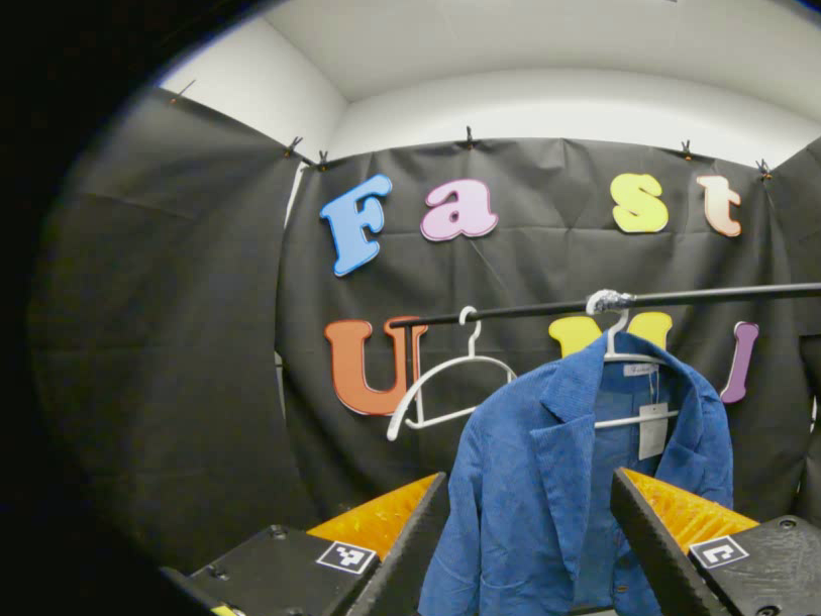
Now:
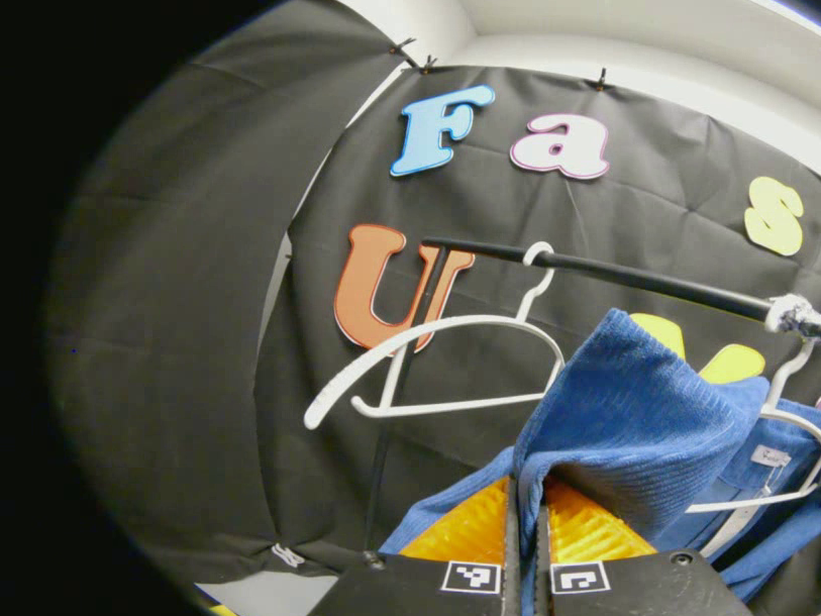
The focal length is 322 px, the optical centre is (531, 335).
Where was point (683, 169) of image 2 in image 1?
[554, 195]
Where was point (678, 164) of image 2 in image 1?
[549, 192]
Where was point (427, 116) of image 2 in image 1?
[344, 215]
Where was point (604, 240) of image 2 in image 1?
[514, 277]
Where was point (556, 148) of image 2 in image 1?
[454, 216]
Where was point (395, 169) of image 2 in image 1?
[338, 270]
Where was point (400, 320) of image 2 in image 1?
[391, 386]
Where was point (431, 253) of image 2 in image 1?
[394, 331]
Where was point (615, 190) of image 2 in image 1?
[508, 234]
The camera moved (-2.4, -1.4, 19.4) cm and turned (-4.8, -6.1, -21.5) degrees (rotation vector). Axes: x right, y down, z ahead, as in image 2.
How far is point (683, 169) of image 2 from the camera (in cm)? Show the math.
In image 1: (554, 195)
Lens distortion: too large to triangulate
Estimated depth ≈ 56.7 cm
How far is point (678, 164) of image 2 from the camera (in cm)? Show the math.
In image 1: (549, 192)
Lens distortion: too large to triangulate
Estimated depth ≈ 56.9 cm
